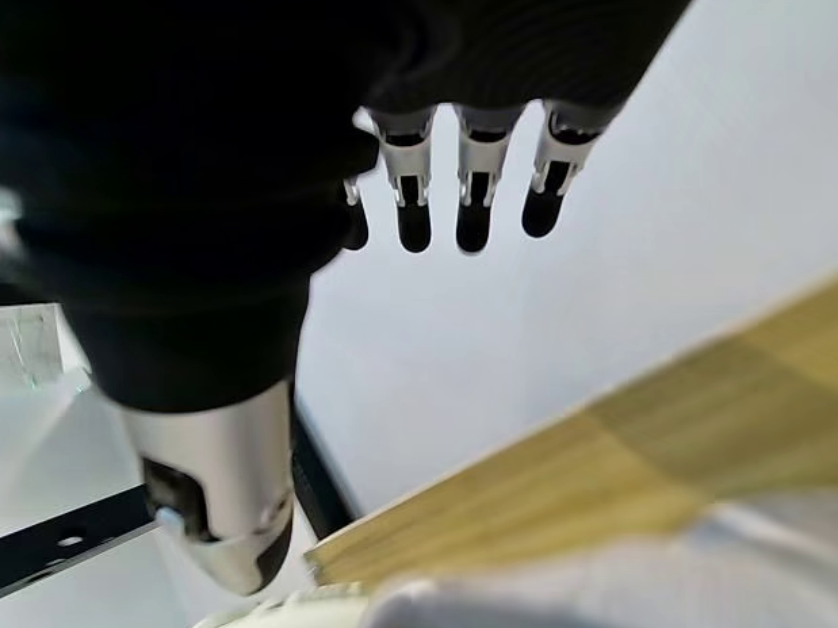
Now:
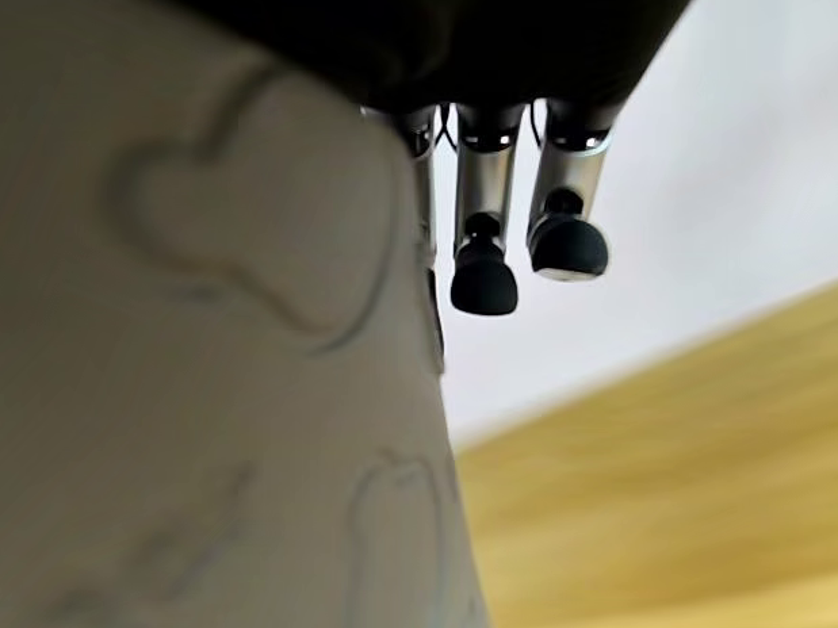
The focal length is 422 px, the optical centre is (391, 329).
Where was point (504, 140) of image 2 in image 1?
on the gripper
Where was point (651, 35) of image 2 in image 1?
on the gripper
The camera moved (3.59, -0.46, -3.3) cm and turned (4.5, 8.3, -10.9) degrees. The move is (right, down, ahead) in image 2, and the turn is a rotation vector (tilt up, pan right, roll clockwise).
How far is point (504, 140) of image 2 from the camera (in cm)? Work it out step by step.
Match in image 1: it moves with the camera, so can't triangulate
Estimated depth ≈ 11.6 cm
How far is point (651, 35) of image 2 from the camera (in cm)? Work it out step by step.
Match in image 1: it moves with the camera, so can't triangulate
Estimated depth ≈ 5.7 cm
